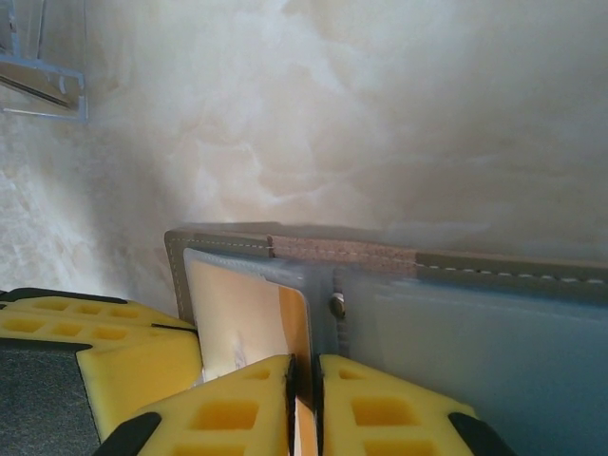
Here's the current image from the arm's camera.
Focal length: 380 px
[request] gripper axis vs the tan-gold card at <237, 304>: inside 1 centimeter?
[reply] No.
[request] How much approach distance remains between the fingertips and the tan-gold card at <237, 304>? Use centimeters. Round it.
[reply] About 2 centimeters.
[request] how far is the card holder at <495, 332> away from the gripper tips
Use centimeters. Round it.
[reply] About 5 centimeters.
